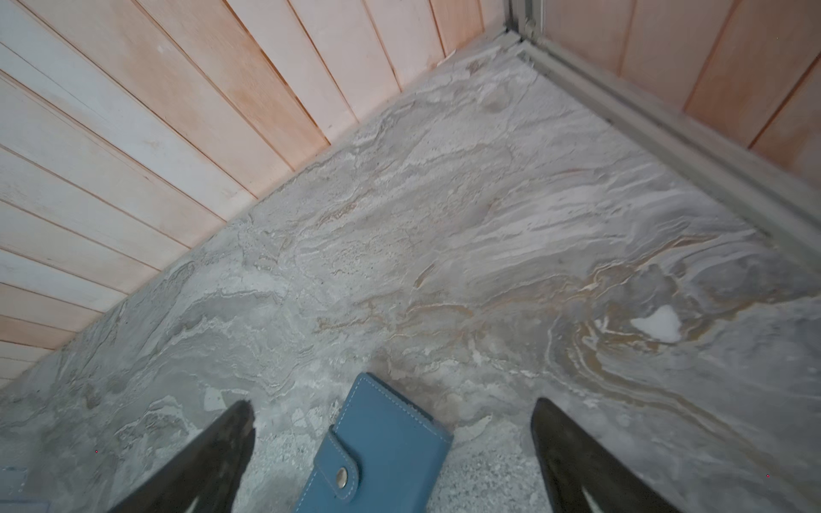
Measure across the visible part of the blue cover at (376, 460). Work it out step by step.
True size ≈ 7.7 cm
Edges: (323, 439), (433, 483)
Size in the image = √((433 − 323)² + (483 − 439)²) = 118 px
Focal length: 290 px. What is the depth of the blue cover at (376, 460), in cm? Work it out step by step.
Distance from the camera = focal length × true size / size in the image = 290 × 7.7 / 118 = 18.9 cm
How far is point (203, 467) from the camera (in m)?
0.07
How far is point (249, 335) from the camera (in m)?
0.30
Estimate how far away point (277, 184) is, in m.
0.43
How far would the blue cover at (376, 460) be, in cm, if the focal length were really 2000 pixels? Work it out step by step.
Distance from the camera = focal length × true size / size in the image = 2000 × 7.7 / 118 = 130.5 cm
